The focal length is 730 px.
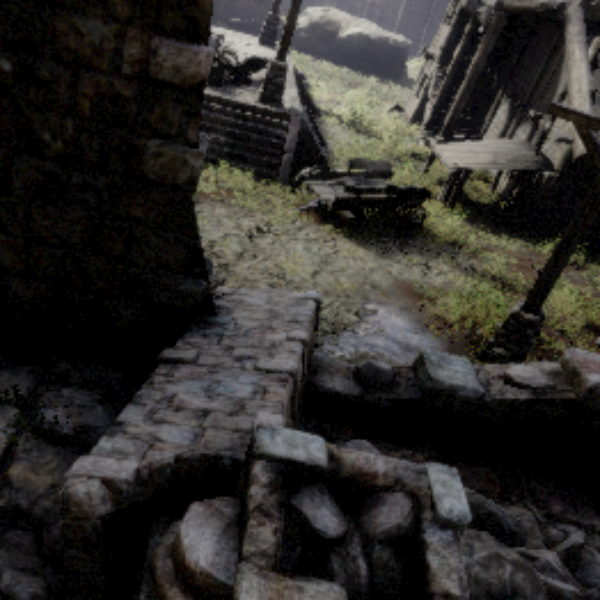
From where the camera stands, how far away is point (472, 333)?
17.0 m

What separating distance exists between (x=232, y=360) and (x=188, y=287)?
4.76ft

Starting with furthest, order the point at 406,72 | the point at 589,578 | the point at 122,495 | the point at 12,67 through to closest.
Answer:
1. the point at 406,72
2. the point at 589,578
3. the point at 12,67
4. the point at 122,495

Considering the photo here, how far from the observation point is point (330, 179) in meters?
21.4

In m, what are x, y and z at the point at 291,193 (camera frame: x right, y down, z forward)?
(-0.43, -2.84, 21.50)

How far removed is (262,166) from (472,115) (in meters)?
13.7

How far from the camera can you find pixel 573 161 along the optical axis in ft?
76.6

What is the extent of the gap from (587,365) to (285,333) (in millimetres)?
3642

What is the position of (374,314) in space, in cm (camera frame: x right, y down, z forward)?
(142, 42, 1631)

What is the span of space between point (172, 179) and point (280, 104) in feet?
52.8

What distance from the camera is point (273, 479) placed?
4520 mm

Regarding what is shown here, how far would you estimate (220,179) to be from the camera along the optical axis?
20873 millimetres

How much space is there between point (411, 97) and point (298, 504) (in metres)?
31.5

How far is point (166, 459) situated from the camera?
5132 mm

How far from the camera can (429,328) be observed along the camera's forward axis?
1650 cm

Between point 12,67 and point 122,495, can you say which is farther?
point 12,67

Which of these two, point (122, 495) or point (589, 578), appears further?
point (589, 578)

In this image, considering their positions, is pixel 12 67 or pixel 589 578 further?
pixel 589 578

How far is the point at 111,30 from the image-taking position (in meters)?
7.10

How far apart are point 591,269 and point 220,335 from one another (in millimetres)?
17353

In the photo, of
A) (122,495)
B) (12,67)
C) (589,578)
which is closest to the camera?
(122,495)

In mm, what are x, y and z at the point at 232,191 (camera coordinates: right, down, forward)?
(-2006, -2850, 20586)

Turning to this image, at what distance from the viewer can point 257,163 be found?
22.2m
